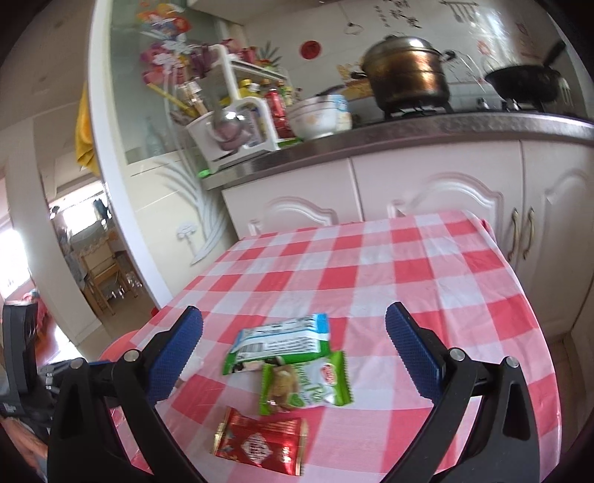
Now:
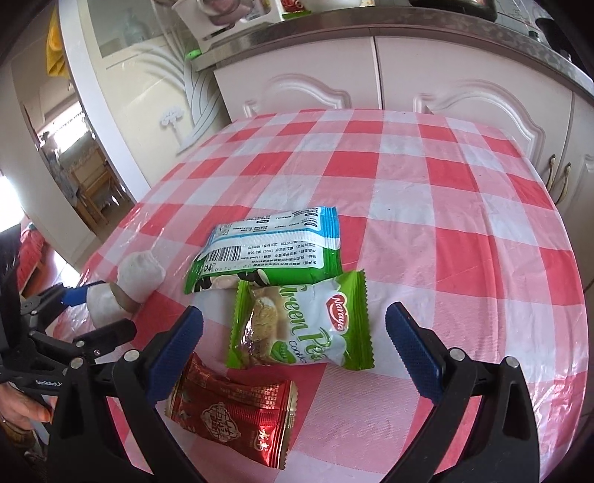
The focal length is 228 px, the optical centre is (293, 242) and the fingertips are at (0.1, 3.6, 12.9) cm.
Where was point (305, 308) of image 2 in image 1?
[309, 374]
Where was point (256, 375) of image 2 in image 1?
[280, 417]
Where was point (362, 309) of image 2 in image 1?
[343, 371]
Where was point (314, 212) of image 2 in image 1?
[311, 318]
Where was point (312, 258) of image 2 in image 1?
[311, 346]
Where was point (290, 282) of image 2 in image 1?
[298, 361]
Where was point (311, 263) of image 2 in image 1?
[311, 349]
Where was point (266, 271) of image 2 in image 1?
[282, 357]
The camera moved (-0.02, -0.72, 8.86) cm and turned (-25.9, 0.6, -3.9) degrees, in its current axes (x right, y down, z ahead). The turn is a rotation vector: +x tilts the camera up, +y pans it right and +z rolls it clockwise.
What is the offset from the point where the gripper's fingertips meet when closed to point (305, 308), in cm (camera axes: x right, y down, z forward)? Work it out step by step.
In image 1: (309, 374)
Lens distortion: too large to triangulate
Depth ~ 11.5 cm
Right of the camera ~ 0.6 cm
Down from the camera ~ 3.5 cm
From the fingertips = (right, down, depth) - fingertips = (0.6, 3.5, 11.5) - (0.1, 3.6, 12.9) = (0.5, -0.1, -1.4) cm
If I closed now, would that point be between the fingertips? yes
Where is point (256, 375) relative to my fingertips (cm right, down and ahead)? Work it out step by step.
In image 1: (280, 417)
Lens distortion: too large to triangulate
Depth ~ 11.6 cm
Right of the camera ~ -2.2 cm
Down from the camera ~ 7.8 cm
From the fingertips = (right, down, depth) - fingertips = (-2.2, 7.8, 11.6) - (0.1, 3.6, 12.9) = (-2.3, 4.2, -1.3) cm
If I closed now, would that point be between the fingertips? no
